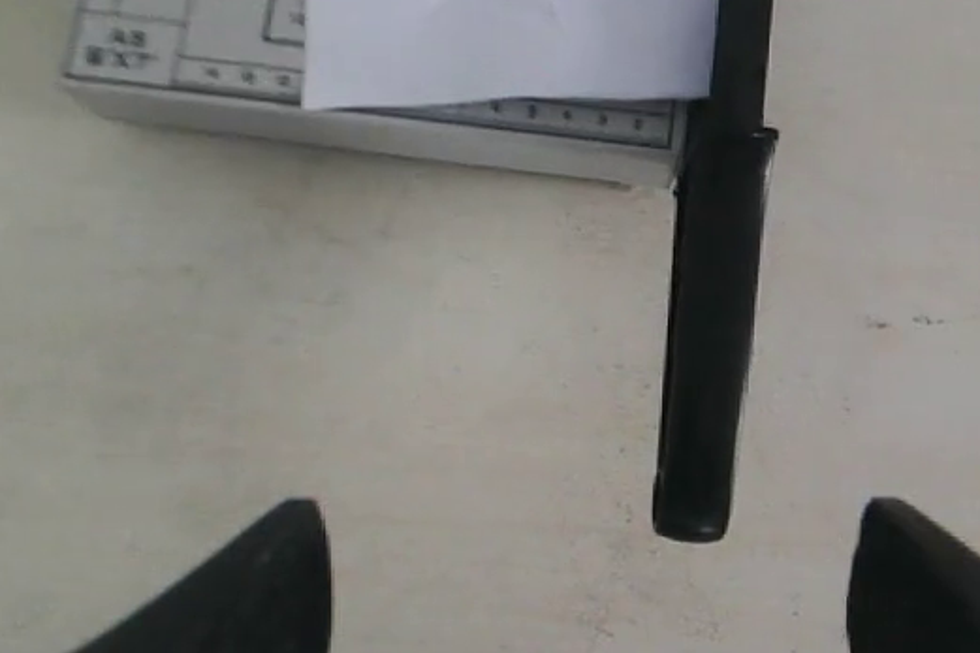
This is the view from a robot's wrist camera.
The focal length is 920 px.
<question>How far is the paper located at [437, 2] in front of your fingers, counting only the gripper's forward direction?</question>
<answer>17.8 cm</answer>
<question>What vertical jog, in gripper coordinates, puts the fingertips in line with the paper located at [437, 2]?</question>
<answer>up by 6.3 cm</answer>
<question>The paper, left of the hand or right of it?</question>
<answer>left</answer>
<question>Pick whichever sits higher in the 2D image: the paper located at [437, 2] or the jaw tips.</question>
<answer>the paper located at [437, 2]</answer>
